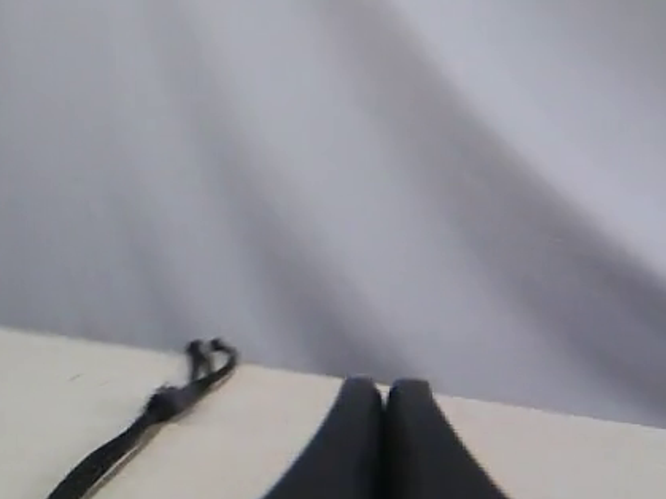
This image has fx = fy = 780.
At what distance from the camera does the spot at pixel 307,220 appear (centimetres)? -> 100.7 centimetres.
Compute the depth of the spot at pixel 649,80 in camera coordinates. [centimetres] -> 84.8 centimetres.
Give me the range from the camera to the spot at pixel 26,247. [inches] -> 46.6 inches.
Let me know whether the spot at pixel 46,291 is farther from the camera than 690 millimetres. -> Yes.
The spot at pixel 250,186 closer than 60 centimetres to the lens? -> No.
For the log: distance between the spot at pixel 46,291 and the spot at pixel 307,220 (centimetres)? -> 44.2 centimetres.
